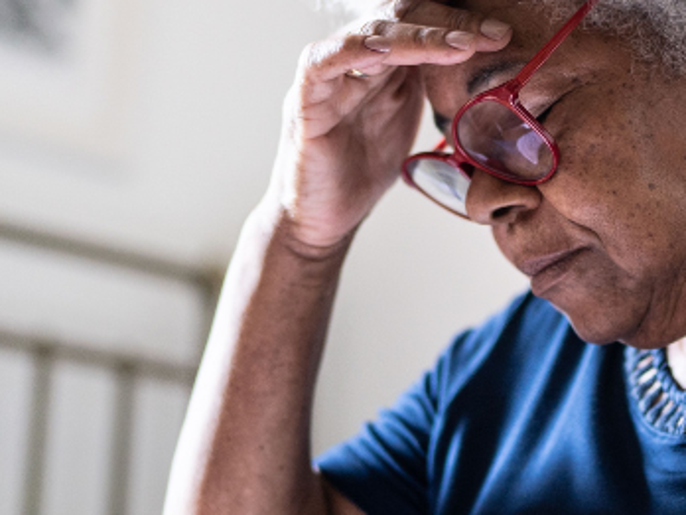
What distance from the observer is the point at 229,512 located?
1201 millimetres

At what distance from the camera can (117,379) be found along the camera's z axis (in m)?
2.81

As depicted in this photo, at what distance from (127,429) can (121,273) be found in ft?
0.84

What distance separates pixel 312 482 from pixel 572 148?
0.32 metres

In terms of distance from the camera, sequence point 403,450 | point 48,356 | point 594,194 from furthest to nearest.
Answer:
1. point 48,356
2. point 403,450
3. point 594,194

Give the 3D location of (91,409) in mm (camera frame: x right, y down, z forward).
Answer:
(-372, 226, 2801)

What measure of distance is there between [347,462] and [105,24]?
5.66 feet

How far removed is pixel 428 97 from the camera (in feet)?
3.73

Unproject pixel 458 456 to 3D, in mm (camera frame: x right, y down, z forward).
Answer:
(78, 134, 1217)

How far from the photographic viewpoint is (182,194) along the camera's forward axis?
295 cm

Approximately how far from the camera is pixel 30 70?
2806mm

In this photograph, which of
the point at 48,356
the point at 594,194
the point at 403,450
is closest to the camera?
the point at 594,194

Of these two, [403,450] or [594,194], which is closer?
[594,194]

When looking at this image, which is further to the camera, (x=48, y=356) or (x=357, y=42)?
(x=48, y=356)

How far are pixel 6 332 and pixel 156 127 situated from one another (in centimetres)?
45

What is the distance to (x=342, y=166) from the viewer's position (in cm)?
119

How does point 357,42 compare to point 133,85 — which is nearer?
point 357,42

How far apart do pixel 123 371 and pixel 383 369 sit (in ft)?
1.27

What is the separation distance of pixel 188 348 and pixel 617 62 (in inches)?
75.4

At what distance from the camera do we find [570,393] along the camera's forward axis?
3.81 feet

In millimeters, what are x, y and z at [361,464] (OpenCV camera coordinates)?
(15, 145, 1277)

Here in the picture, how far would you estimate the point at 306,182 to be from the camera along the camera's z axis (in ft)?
3.90

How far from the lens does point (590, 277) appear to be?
107 cm
